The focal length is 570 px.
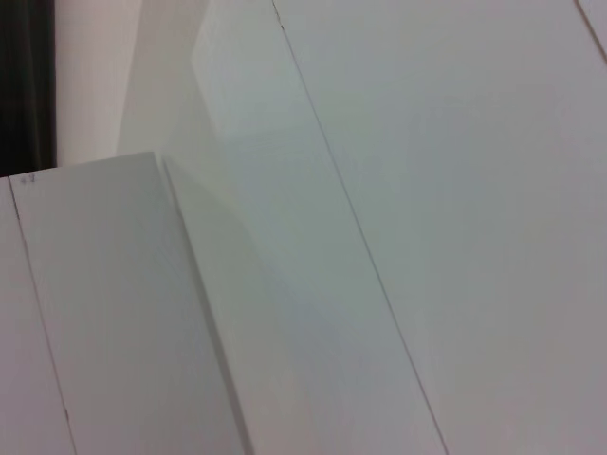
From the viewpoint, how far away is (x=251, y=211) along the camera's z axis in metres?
1.005

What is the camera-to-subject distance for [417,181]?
58.9cm

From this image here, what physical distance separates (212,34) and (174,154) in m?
0.430

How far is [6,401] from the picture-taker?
1.262 m

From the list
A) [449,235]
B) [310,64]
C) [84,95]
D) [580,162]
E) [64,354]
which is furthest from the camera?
[84,95]

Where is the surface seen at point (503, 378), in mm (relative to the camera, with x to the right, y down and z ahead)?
(181, 140, 542)

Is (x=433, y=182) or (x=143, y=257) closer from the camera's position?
(x=433, y=182)

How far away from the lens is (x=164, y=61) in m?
1.242

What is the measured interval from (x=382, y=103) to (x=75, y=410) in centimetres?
104.9

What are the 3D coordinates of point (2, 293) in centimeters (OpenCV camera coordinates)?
(-69.9, 14.6, 131.8)

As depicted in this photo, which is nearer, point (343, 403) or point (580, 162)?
point (580, 162)

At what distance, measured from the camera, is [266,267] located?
39.35 inches

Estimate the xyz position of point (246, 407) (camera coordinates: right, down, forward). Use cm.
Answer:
(-14.4, 40.1, 129.9)

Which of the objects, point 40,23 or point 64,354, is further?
point 40,23

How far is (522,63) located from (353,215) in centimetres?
30.1

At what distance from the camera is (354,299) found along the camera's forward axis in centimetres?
75.1

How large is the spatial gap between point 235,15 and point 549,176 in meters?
0.596

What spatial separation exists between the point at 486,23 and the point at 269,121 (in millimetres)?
433

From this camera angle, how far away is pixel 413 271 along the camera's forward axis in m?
0.625

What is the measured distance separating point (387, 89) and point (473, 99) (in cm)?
12.0

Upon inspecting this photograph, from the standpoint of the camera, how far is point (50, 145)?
10.038 feet

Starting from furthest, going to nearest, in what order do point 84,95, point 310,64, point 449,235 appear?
1. point 84,95
2. point 310,64
3. point 449,235

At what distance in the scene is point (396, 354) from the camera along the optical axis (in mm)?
689
